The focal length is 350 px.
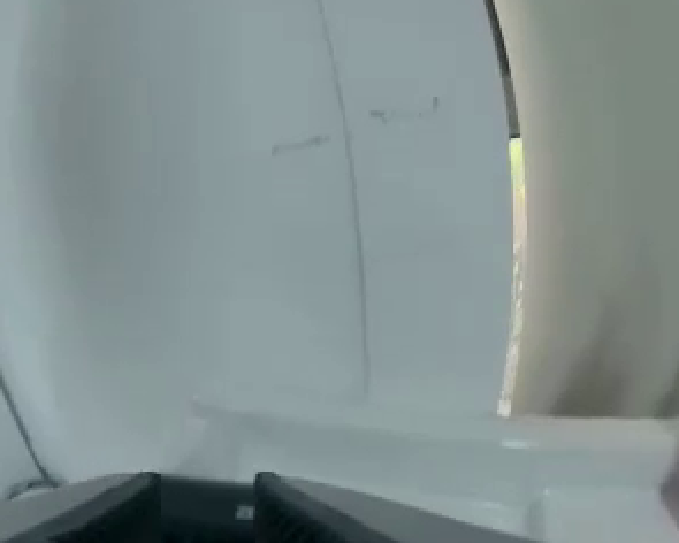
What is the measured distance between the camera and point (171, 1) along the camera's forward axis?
0.227 m

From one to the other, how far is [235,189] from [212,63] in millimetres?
102

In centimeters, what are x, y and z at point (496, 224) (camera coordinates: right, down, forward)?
(9.9, -2.9, 22.8)

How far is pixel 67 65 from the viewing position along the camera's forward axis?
27.3 cm

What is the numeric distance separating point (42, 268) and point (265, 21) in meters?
0.477

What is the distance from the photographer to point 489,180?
221mm

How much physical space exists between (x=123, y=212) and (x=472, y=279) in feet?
1.061

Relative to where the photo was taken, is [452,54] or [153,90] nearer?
[452,54]

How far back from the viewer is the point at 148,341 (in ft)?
1.205

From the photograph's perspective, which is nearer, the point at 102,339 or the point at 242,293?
the point at 242,293

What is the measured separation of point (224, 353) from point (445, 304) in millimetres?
208

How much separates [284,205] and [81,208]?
0.872 feet

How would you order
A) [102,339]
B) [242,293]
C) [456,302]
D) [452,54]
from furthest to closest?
[102,339]
[242,293]
[456,302]
[452,54]

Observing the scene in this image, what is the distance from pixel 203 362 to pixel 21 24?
0.508m

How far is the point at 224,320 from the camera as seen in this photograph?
1.032 feet

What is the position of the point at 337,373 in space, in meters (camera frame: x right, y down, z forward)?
(0.001, 0.086, 0.295)

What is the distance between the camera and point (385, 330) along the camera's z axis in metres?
0.271

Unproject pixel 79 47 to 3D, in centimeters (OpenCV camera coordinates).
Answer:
(-24.7, -25.2, 26.2)

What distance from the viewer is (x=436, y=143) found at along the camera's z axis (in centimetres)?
22.3

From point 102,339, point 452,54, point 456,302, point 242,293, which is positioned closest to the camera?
point 452,54

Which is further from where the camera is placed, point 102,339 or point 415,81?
point 102,339

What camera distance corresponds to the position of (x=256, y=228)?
274 mm

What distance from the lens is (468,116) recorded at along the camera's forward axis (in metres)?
0.213
